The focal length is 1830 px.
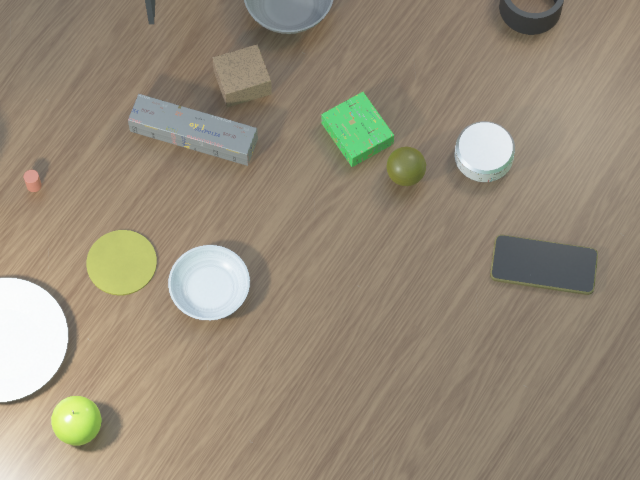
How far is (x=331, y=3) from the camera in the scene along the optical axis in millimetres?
2713

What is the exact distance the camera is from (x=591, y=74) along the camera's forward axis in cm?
270.8

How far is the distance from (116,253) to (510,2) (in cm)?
68.8

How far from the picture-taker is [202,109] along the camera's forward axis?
2.684 m

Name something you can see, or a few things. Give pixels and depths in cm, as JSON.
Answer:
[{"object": "bowl", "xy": [209, 282], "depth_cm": 256.9}, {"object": "can", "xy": [484, 151], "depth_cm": 261.8}]

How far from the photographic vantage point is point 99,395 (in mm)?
2506

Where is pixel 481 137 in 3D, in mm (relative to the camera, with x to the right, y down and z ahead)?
(232, -147, 2627)

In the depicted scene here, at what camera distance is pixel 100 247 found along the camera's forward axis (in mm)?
2591

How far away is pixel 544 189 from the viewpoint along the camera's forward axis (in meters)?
2.632

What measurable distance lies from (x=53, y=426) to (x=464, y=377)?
56.2 cm

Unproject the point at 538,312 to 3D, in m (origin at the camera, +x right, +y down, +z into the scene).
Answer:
(0.305, 0.101, 2.556)

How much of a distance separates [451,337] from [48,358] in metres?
0.556

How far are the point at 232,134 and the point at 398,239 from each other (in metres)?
0.282

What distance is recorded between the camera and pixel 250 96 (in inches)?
105.45

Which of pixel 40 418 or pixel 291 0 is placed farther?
pixel 291 0

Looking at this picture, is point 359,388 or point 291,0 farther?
point 291,0

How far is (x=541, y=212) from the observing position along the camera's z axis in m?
2.618
